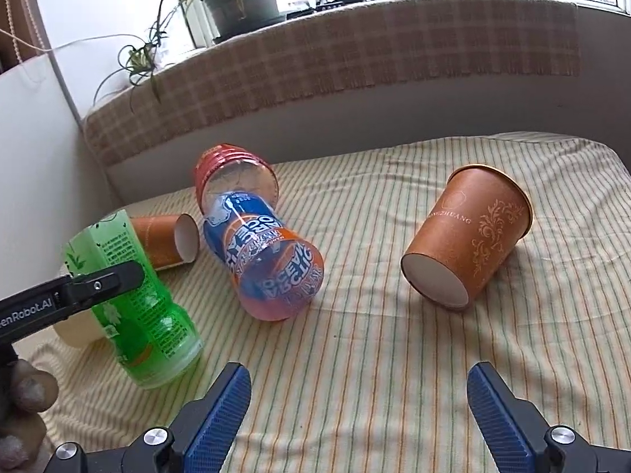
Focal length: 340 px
Tell me how wide the brown paper cup at pixel (481,213) is. Round it.
around 6 cm
How far back from the lens is the potted plant at pixel (241,0)? Round it.
around 43 cm
depth of the brown paper cup at pixel (481,213)
Round it.
around 20 cm
